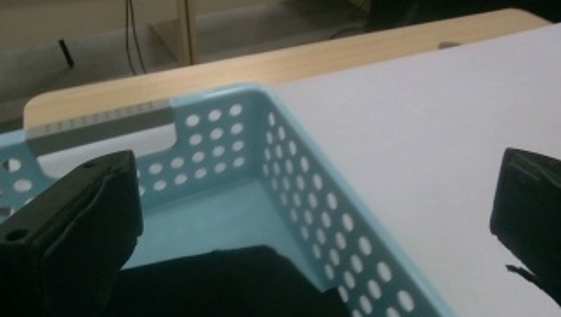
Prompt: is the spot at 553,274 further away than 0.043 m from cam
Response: yes

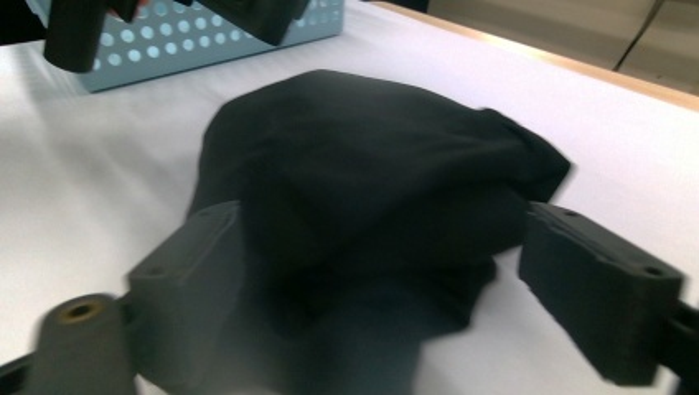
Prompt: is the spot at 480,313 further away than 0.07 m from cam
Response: yes

